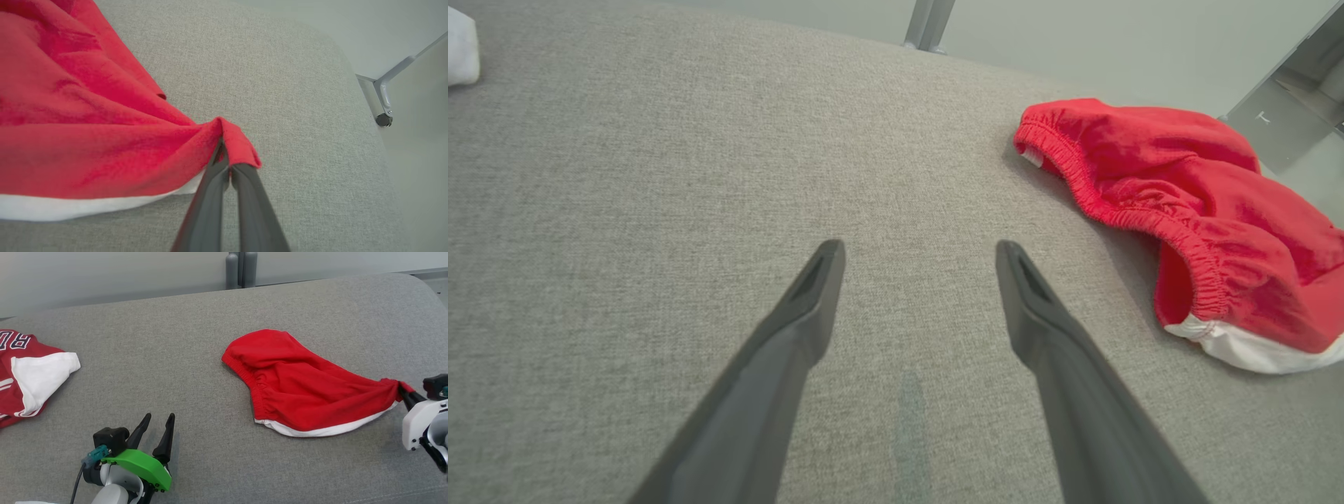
The z-distance from the camera to the point at (x=659, y=259) is 15.3 centimetres.
The z-distance from the camera to the point at (x=927, y=199) is 21.6 centimetres.
The z-distance from the camera to the garment at (x=1194, y=213) is 20.8 centimetres.
The z-distance from the camera to the point at (x=1001, y=365) is 17.0 centimetres.
The z-distance from the camera to the point at (x=713, y=404) is 6.3 centimetres.
The z-distance from the camera to the point at (x=1174, y=99) is 93.4 centimetres.
The distance from the camera to the point at (x=1017, y=286) comes out to 8.3 centimetres.
